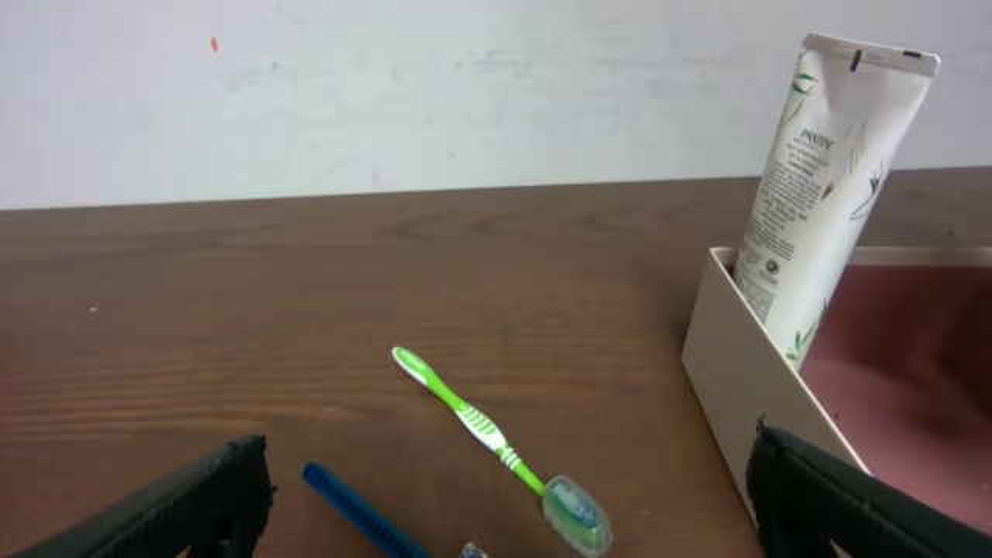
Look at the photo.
1. Check the length of the white tube located at (x=859, y=86). [mm] A rough figure will do. Use a full sentence.
The longest side of the white tube located at (x=859, y=86) is approximately 129mm.
2. Now find how far the white tube located at (x=859, y=86) is from the green toothbrush located at (x=574, y=512). [mm] A rough figure will do. Use a full sentence.
The white tube located at (x=859, y=86) lies at a distance from the green toothbrush located at (x=574, y=512) of about 227mm.
3. What's the depth of the green toothbrush located at (x=574, y=512) in this frame, in mm? A rough figure will do. Use a full sentence.
The z-distance from the camera to the green toothbrush located at (x=574, y=512) is 237mm.
4. How wide is the white tube located at (x=859, y=86) from the gripper's point of view, in mm? A rough figure will do. Use a full sentence.
In reality, the white tube located at (x=859, y=86) is 52mm wide.
